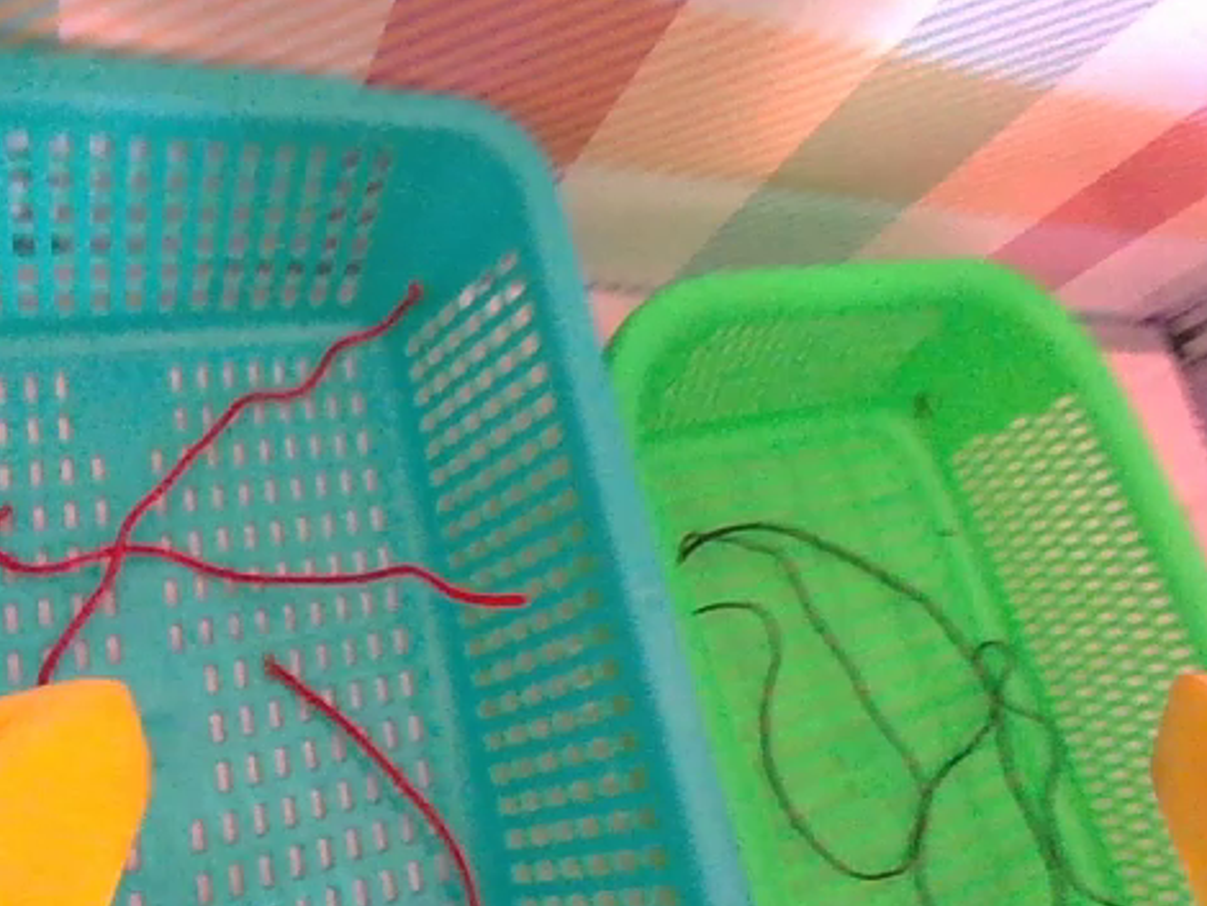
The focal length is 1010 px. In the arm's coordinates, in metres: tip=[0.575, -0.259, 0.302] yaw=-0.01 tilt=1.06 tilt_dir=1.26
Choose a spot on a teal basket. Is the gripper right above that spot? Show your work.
Teal basket: pixel (489, 501)
Where the gripper would land: (217, 868)
Error right in the picture ~ 0.061 m
Error up in the picture ~ 0.112 m
Picture right, in the arm's axes = (cos(yaw), sin(yaw)) = (cos(-0.01), sin(-0.01)) = (1.000, -0.010)
Picture up, in the arm's axes = (-sin(yaw), cos(yaw)) = (0.010, 1.000)
Move = error right * picture right + error up * picture up = 0.061 * (1.000, -0.010) + 0.112 * (0.010, 1.000) = (0.062, 0.111) m
Target = tip + move = (0.575, -0.259) + (0.062, 0.111) = (0.637, -0.148) m
Length of the move = sqrt(0.062**2 + 0.111**2) = 0.127 m
Lined up (within 0.02 m)? 0.127 >= 0.02, so no
